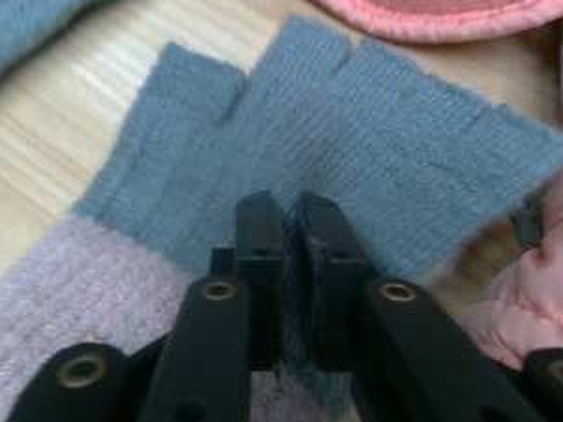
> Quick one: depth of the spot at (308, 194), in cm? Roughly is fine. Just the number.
10
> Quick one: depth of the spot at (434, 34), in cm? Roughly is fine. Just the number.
13
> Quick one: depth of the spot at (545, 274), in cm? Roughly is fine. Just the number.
10
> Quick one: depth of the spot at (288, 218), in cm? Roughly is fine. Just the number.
10
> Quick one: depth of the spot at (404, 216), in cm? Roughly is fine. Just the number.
10
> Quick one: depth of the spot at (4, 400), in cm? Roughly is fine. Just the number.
10
